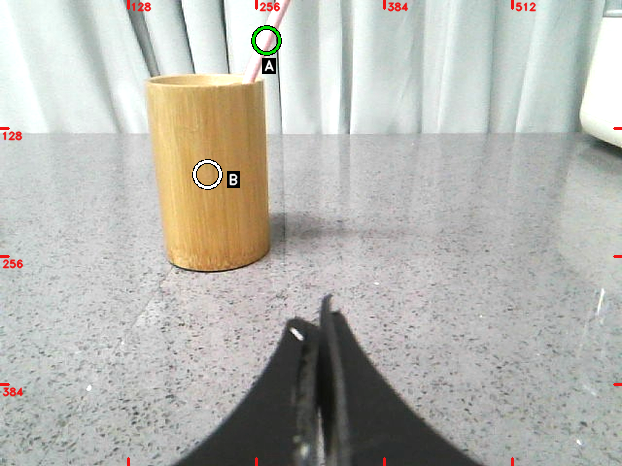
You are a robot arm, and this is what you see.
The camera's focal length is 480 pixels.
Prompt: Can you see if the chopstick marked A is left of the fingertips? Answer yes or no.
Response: Yes

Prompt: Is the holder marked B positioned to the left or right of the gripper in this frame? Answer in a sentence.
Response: The side of the gripper that the holder marked B is on is the left.

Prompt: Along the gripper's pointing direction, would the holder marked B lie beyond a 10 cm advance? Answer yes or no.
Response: Yes

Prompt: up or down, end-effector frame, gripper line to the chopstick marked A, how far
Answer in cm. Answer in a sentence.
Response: Viewed through the wrist-mounted camera, the chopstick marked A is displaced vertically from the gripper's boresight by 7.2 cm up.

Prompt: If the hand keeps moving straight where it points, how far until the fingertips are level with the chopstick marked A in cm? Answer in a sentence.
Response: Along the gripper's pointing direction, the chopstick marked A lies ahead of the fingertips by 22.9 cm.

